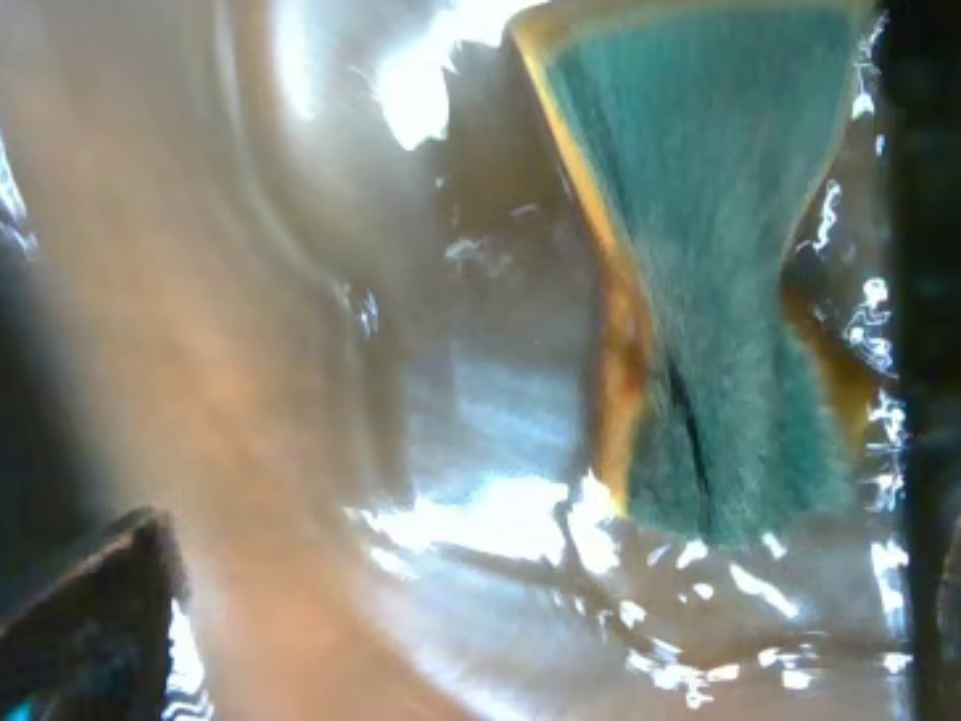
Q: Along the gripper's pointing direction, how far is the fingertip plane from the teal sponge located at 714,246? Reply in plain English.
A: Only counting the approach direction, the teal sponge located at 714,246 is forward of the fingertip plane by 0.060m.
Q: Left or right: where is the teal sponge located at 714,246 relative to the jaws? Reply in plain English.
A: The lateral correction needed for the teal sponge located at 714,246 is to the right.
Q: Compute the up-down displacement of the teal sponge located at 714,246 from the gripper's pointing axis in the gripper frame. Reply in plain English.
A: On the wrist cam picture, the teal sponge located at 714,246 is away from where the fingers aim, vertically, by 0.010m up.
